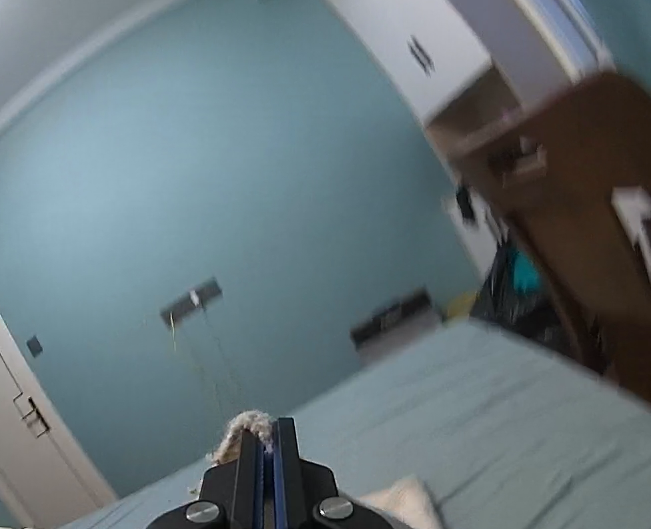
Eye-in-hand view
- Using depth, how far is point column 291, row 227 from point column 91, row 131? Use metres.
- 1.24 m
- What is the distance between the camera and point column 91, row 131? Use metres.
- 1.89 m
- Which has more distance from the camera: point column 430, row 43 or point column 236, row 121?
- point column 236, row 121
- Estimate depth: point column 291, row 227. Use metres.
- 1.97 m
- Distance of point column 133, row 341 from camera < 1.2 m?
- no
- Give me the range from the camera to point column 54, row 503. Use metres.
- 1.72 m
